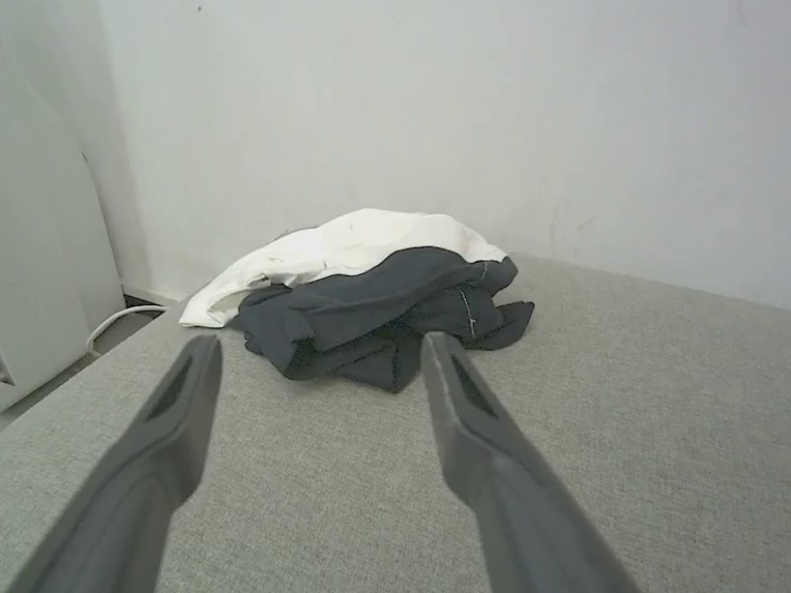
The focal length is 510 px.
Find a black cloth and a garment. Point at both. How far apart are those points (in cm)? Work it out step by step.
Black cloth: at (341, 326), depth: about 33.0 cm
Garment: at (341, 248), depth: about 42.6 cm
Gap across the image: about 5.5 cm
Depth gap = 42.6 - 33.0 = 9.6 cm
Straight-line distance = sqrt(gap across the image^2 + depth gap^2) = sqrt(5.5^2 + 9.6^2) = 11.1 cm
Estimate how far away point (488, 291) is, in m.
0.339
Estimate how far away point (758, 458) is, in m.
0.262
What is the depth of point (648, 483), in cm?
25.2
